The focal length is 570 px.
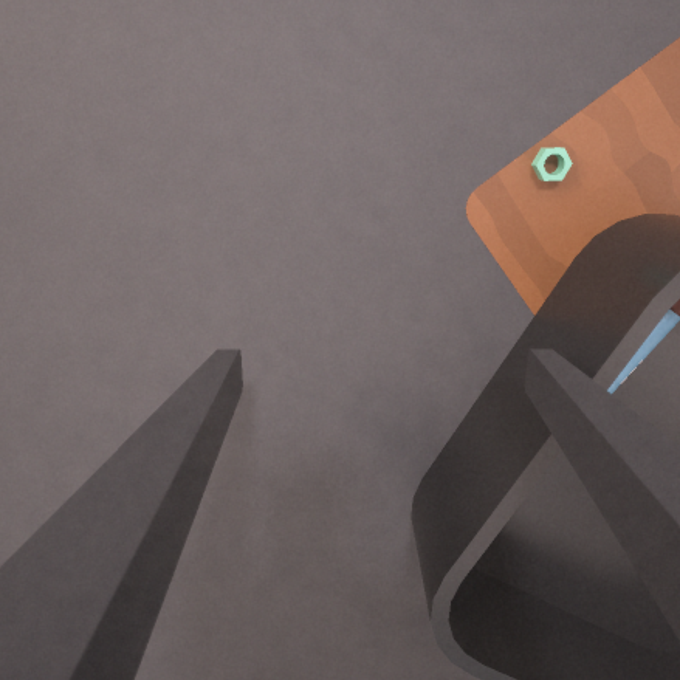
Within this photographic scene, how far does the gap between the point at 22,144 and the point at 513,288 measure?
0.535 ft

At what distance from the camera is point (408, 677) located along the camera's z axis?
0.825 feet

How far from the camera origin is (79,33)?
164 millimetres

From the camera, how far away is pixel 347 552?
9.00 inches

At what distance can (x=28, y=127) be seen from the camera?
173 mm

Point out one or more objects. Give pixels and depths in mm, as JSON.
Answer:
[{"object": "tray", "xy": [558, 550], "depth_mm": 225}, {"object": "nut", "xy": [561, 166], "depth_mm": 174}]

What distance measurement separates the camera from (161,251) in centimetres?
18.7

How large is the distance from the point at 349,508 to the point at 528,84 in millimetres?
161

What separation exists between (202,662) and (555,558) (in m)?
0.152

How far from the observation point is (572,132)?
0.173 m

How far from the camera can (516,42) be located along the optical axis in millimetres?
164

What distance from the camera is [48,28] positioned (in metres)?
0.163

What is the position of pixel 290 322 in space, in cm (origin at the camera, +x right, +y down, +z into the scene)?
(-1.7, -0.6, 19.5)

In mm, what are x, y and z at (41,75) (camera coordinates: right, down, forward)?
(-89, -79, 168)
